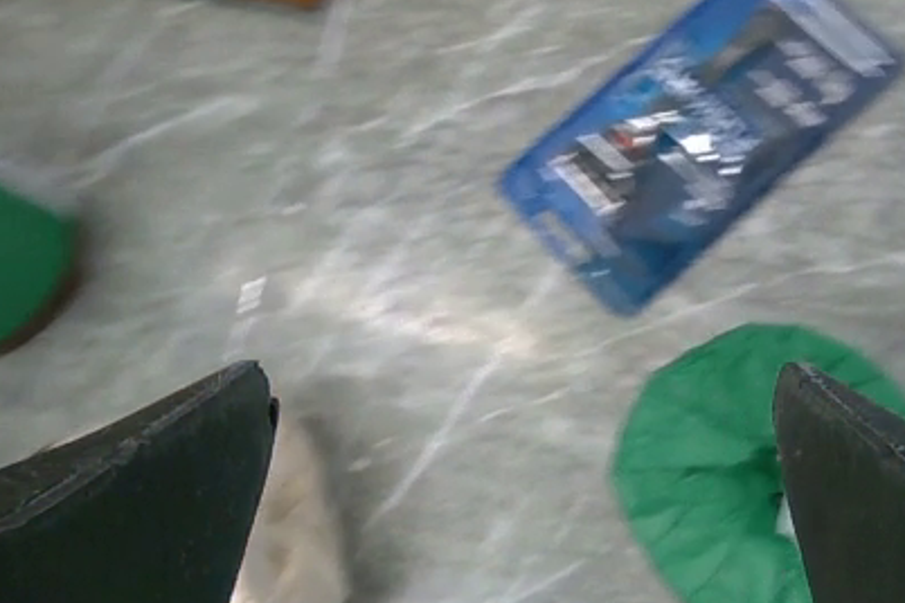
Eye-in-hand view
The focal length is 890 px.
Give the sideways direction in the photo in which the blue packet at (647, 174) must be moved to align with the gripper. left
After a forward step of 3.9 in, would the gripper's fingertips sit short of the blue packet? Yes.
